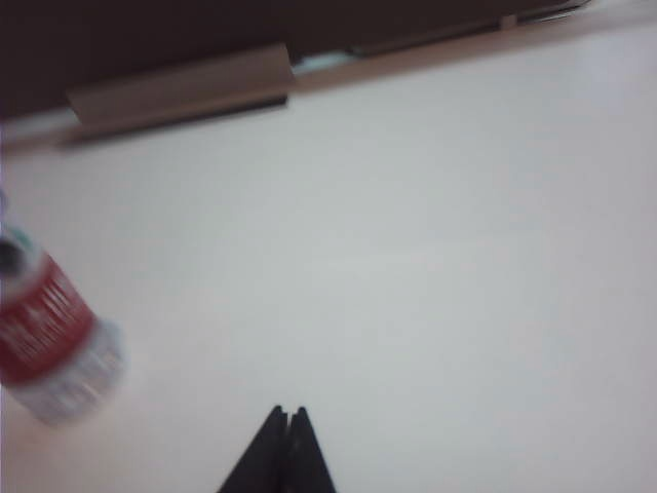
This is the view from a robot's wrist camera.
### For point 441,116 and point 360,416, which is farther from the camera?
point 441,116

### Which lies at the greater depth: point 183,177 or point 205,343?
point 183,177

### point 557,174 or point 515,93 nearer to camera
point 557,174

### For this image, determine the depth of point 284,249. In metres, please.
0.373

